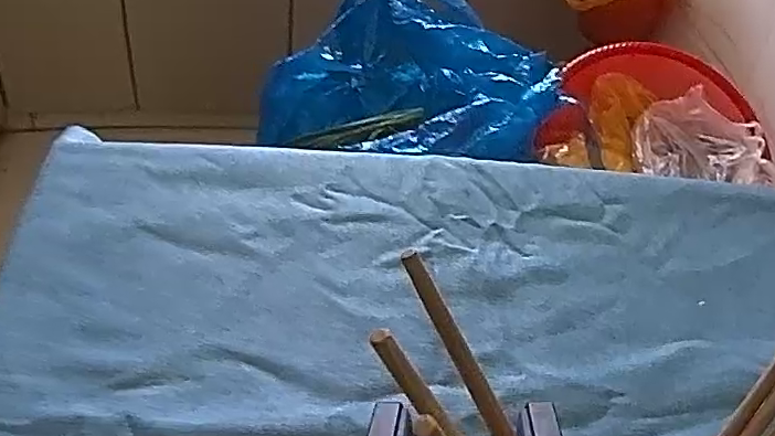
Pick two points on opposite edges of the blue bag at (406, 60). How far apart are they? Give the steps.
Physical size ≈ 28.9 cm
Opposite edges: (295, 53), (556, 70)
Size in pixels = √((556 − 295)² + (70 − 53)²) = 262 px
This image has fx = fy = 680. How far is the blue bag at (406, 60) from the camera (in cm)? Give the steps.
Depth = focal length × physical size / size in pixels = 680 × 28.9 / 262 = 75.0 cm
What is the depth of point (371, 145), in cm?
67.2
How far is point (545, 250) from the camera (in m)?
0.463
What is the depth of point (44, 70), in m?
1.313
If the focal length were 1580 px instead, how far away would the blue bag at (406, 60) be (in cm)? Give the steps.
Depth = focal length × physical size / size in pixels = 1580 × 28.9 / 262 = 174.3 cm
